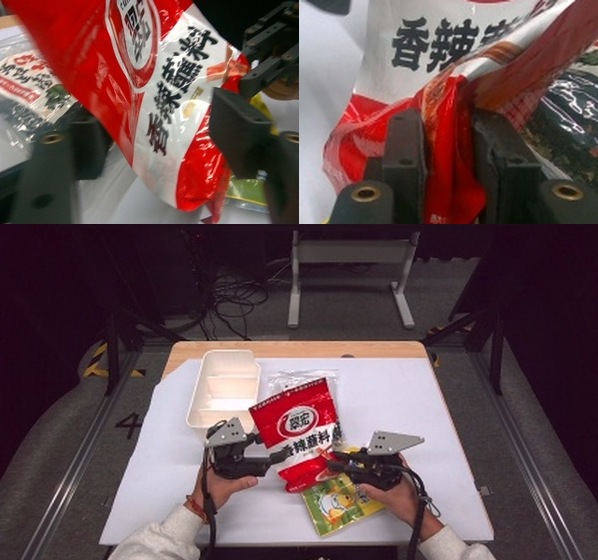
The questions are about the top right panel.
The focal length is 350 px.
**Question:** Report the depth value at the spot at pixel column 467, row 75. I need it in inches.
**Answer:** About 3.7 in.

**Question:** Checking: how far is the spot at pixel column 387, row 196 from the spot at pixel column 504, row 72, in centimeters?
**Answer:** That's roughly 5.1 cm.

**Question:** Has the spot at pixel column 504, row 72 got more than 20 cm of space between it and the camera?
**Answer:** No.

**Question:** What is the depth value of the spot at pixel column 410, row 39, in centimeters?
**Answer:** Roughly 17.4 cm.

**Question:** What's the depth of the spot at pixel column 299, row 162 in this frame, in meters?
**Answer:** It's about 0.229 m away.

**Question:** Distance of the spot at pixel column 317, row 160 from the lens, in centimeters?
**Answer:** I'd say 22.9 cm.

